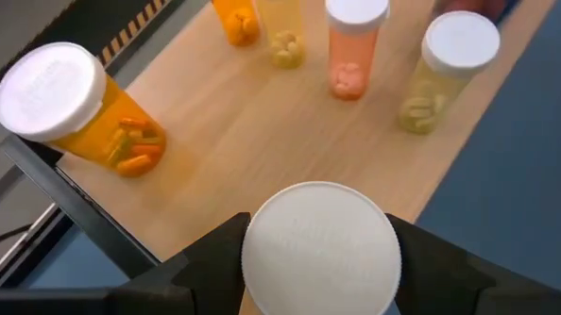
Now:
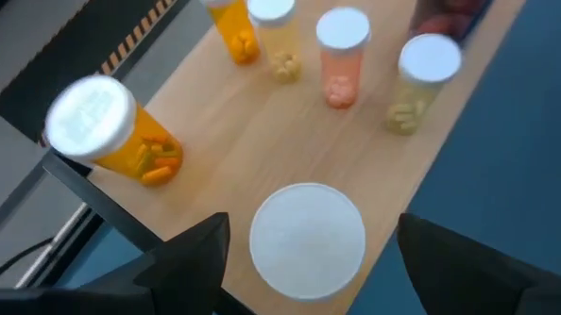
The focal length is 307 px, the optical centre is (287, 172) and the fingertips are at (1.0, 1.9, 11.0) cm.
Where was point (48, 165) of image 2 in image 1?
[7, 146]
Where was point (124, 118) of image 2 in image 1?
[89, 93]
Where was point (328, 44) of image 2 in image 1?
[338, 18]
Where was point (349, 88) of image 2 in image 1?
[359, 77]
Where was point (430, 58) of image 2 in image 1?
[463, 39]
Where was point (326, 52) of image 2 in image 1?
[335, 28]
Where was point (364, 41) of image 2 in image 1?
[381, 17]
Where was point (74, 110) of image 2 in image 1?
[29, 82]
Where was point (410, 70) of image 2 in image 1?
[436, 53]
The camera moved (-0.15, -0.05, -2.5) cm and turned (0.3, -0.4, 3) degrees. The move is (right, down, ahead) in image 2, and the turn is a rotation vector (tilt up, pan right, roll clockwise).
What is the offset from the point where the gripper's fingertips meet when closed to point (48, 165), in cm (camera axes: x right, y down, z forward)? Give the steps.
Match in image 1: (7, 146)
Lens distortion: small
Corrected for the turn = (7, 146) rotated by (-0.3, 0.4, -3) degrees = (10, 162)
Disparity in x = 10 − 48 = -38 px
Pixels from centre = 10 − 287 = -277 px
Depth = (focal length × move right − pixels from centre × move ahead) ÷ disparity = (307 × (-0.15) − (-277) × (-2.5)) ÷ (-38) = (-46.05 − 692.5) ÷ (-38) = -738.55 ÷ (-38) = 19.4 cm
Right of the camera ≈ -15.3 cm
Down from the camera ≈ -0.5 cm
From the fingertips = (right, down, depth) − fingertips = (-15.3, -0.5, 19.4) − (1.0, 1.9, 11.0) = (-16.3, -2.4, 8.4) cm
Would closing now pinch that exact spot? no
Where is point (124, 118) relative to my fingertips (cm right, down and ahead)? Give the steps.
Match in image 1: (89, 93)
Lens distortion: small
Corrected for the turn = (89, 93) rotated by (-0.3, 0.4, -3) degrees = (88, 105)
Disparity in x = 88 − 124 = -36 px
Pixels from centre = 88 − 287 = -199 px
Depth = (focal length × move right − pixels from centre × move ahead) ÷ disparity = (307 × (-0.15) − (-199) × (-2.5)) ÷ (-36) = (-46.05 − 497.5) ÷ (-36) = -543.55 ÷ (-36) = 15.1 cm
Right of the camera = (x − centre x) × depth ÷ focal length = (124 − 287) × 15.1 ÷ 307 = -8.0 cm
Down from the camera = (y − centre y) × depth ÷ focal length = (118 − 172) × 15.1 ÷ 307 = -2.7 cm
From the fingertips = (right, down, depth) − fingertips = (-8.0, -2.7, 15.1) − (1.0, 1.9, 11.0) = (-9.0, -4.6, 4.1) cm
Would closing now pinch that exact spot? no
